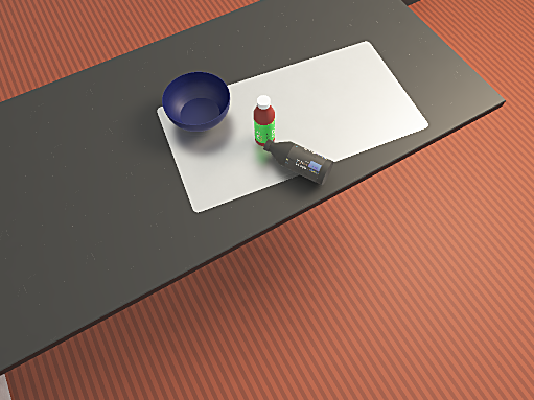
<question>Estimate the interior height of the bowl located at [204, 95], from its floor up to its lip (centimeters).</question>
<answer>6.6</answer>
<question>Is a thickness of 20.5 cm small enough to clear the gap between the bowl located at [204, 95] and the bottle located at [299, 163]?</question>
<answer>No.</answer>
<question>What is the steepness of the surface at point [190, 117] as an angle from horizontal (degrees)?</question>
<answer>0</answer>
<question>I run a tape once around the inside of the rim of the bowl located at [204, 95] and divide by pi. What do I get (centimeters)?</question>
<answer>16.8</answer>
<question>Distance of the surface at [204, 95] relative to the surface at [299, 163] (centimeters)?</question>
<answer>34.7</answer>
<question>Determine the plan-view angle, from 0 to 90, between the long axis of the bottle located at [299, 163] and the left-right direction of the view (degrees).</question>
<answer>29</answer>
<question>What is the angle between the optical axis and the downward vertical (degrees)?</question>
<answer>26</answer>
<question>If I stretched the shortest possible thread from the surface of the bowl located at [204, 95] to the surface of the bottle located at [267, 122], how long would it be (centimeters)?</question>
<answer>7.7</answer>
